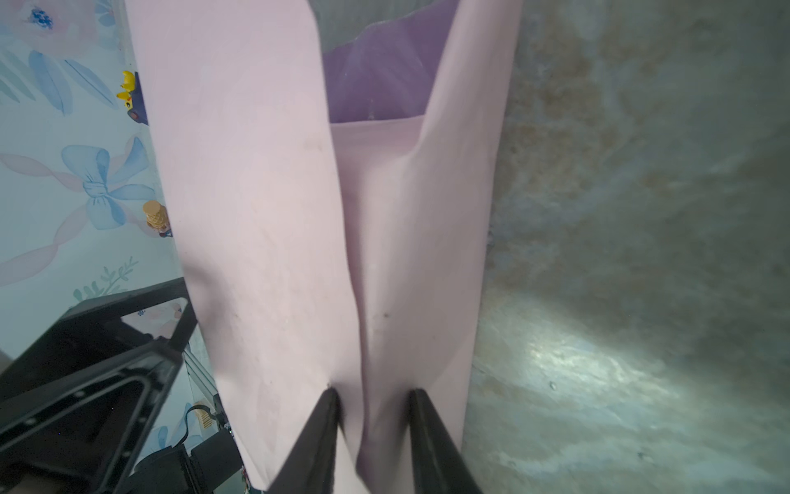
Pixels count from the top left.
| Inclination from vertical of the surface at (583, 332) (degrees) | 90° |
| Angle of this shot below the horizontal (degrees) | 51° |
